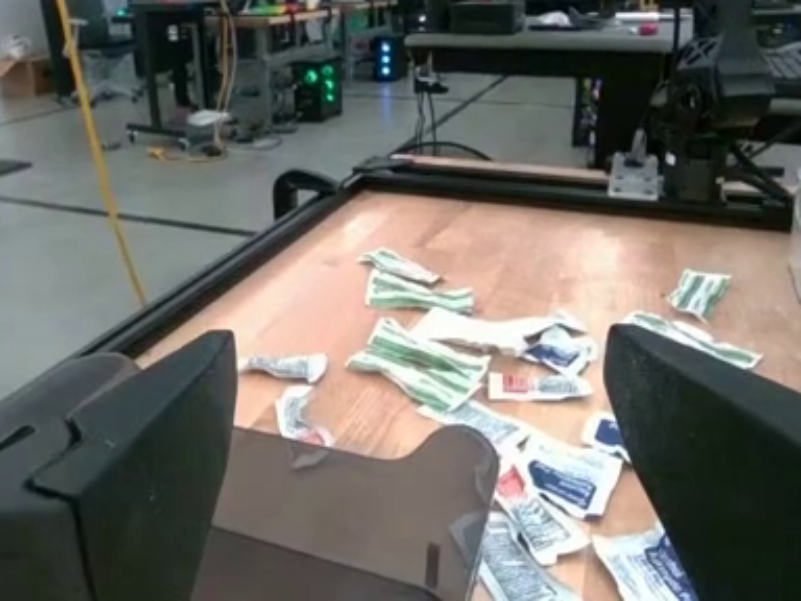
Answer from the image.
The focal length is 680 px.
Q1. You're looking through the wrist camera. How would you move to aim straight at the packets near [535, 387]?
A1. right 100 mm and down 175 mm

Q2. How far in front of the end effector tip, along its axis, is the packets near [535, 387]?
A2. 261 mm

